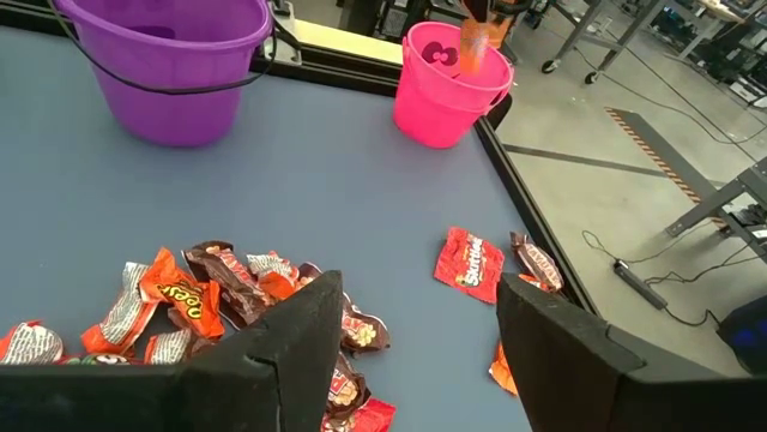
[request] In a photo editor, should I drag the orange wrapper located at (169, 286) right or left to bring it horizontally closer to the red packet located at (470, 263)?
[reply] right
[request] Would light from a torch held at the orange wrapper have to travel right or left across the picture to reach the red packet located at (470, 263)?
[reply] right
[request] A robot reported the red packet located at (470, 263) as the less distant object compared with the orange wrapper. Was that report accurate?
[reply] no
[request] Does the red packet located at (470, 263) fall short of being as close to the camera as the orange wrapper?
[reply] yes
